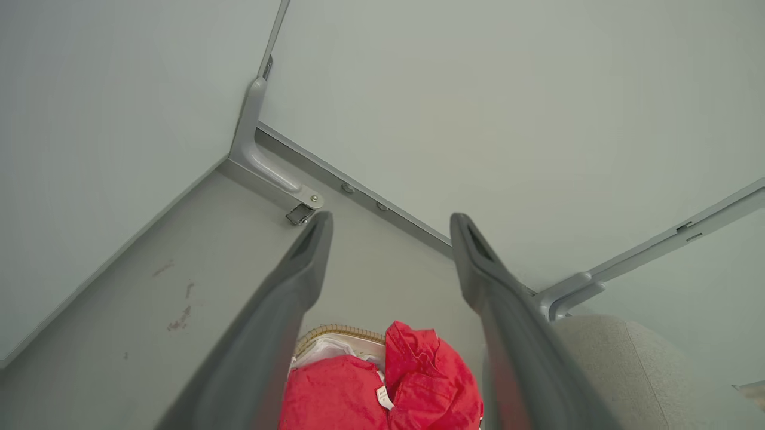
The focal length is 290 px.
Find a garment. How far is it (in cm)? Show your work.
Location: (431, 384)
Edge pixels: (385, 375), (472, 375)
Apparent span = 472 − 385 = 87 px
True span ≈ 13.5 cm
Distance from the camera = focal length × true span ÷ apparent span = 290 × 13.5 ÷ 87 = 45.0 cm
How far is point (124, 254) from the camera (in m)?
0.444
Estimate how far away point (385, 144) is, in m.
0.657
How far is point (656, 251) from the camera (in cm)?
72.8
